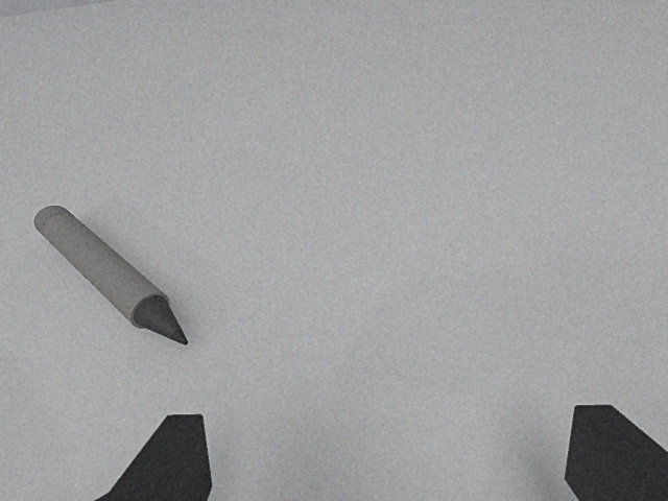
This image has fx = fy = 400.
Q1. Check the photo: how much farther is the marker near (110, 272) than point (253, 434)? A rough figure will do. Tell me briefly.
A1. 3 cm farther.

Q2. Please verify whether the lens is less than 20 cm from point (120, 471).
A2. Yep.

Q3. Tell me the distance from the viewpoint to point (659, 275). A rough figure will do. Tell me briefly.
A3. Estimated at 16 cm.

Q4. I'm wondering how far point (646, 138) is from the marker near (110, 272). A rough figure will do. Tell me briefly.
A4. approx 27 cm

